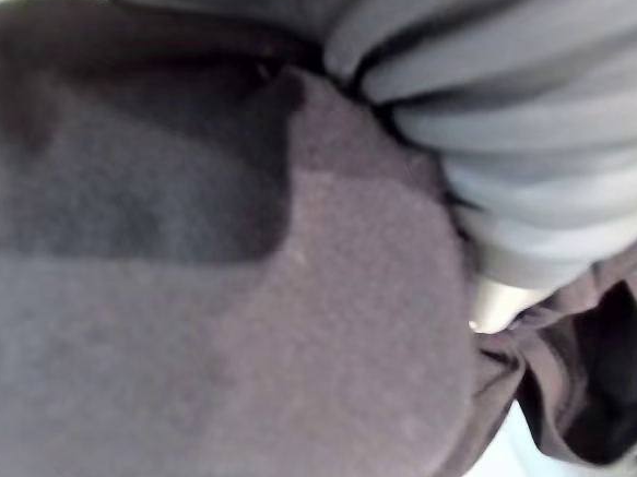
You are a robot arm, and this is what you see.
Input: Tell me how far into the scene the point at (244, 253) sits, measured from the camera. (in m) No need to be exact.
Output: 0.06
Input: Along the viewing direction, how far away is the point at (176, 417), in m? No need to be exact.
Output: 0.07
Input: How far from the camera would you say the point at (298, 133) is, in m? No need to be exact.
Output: 0.08
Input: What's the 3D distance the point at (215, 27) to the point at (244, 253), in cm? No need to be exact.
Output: 5
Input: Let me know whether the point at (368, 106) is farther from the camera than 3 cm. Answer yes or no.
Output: Yes
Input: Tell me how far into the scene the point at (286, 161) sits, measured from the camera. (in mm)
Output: 75
